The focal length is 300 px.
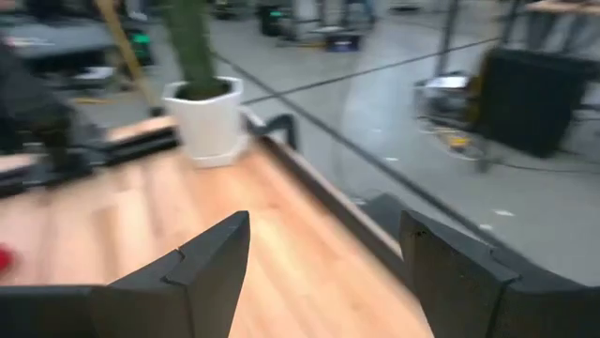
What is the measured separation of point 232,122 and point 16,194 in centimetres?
42.3

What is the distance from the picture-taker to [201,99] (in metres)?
0.550

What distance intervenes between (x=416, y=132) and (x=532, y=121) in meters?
0.722

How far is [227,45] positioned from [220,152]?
4.985m

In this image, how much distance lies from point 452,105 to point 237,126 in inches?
96.55

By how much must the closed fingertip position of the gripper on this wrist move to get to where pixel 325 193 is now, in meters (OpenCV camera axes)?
(0.035, 0.019, 0.382)

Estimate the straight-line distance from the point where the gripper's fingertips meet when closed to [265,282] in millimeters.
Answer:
301

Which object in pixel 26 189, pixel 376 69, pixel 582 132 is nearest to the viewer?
pixel 26 189

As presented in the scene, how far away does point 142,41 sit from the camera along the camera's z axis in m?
3.918

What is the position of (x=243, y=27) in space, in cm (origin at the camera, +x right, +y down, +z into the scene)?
(-106.6, -281.5, 594.5)

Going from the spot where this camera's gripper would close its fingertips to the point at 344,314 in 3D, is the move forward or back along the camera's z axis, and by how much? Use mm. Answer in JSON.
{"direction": "forward", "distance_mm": 231}

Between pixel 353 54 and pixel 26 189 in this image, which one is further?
pixel 353 54

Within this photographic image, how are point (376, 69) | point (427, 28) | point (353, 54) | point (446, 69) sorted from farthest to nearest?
point (427, 28)
point (353, 54)
point (376, 69)
point (446, 69)

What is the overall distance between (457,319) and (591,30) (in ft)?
10.578

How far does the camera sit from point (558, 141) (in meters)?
1.823

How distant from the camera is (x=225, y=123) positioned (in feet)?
1.800

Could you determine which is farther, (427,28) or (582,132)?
(427,28)

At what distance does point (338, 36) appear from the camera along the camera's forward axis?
4.221m

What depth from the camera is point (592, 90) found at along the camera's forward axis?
1.753 meters

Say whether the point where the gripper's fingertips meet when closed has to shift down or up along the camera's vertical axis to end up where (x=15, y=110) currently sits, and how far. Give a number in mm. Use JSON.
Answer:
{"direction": "up", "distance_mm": 115}

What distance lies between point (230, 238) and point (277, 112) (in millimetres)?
2798

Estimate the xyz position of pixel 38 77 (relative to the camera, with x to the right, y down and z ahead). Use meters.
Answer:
(-0.444, -0.160, 0.515)

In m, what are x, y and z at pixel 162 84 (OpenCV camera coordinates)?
(-1.584, -1.007, 3.545)

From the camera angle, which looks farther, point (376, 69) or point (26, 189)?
point (376, 69)

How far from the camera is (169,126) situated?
702 mm

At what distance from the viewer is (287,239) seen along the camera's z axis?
1.424 feet

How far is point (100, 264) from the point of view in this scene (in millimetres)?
415
